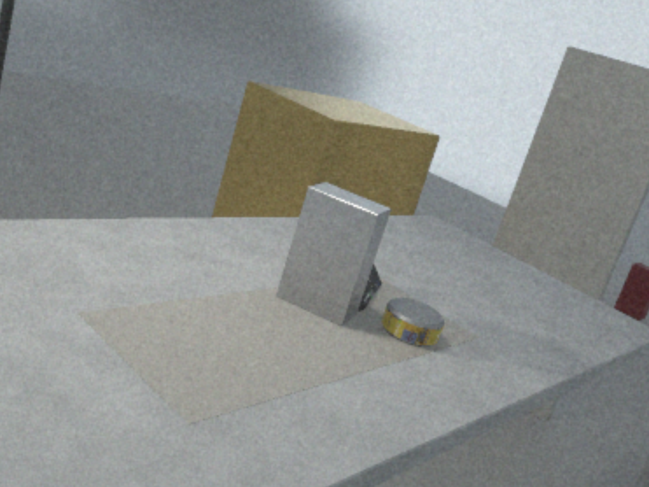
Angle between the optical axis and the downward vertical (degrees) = 72
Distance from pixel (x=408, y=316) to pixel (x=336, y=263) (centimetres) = 12.3
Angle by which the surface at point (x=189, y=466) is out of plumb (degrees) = 90
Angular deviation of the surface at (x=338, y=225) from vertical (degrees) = 0
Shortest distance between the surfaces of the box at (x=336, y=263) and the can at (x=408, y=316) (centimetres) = 3.6
